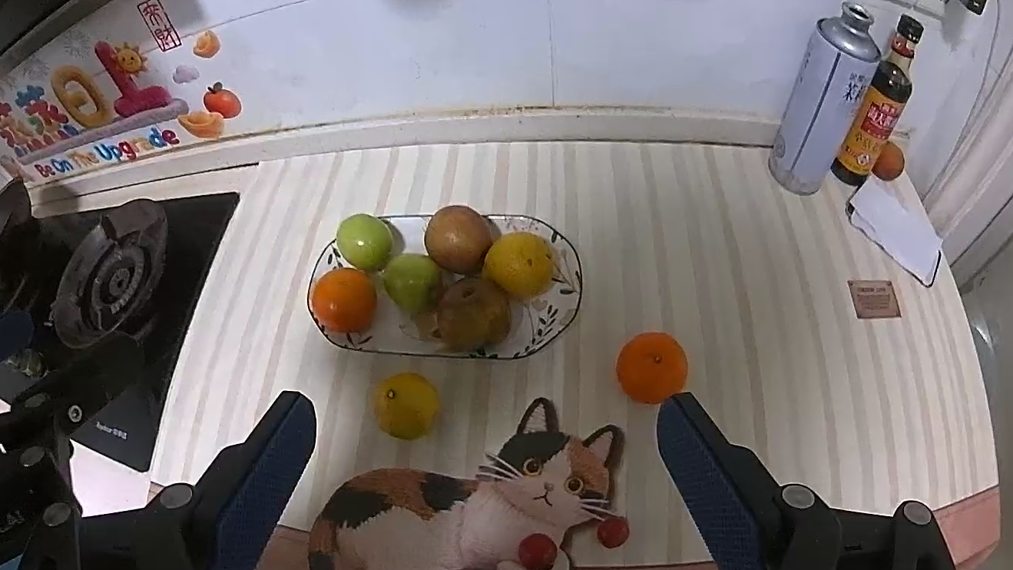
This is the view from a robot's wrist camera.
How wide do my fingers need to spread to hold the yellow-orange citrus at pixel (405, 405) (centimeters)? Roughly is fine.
About 6 centimeters
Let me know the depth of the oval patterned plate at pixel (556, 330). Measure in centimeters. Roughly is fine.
About 42 centimeters
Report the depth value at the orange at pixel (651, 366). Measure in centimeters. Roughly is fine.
About 37 centimeters
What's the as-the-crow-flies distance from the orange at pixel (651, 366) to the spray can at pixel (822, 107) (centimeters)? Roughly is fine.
About 34 centimeters
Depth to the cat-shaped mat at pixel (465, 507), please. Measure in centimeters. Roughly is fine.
About 37 centimeters
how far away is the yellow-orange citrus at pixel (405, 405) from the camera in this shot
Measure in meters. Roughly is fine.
About 0.37 meters
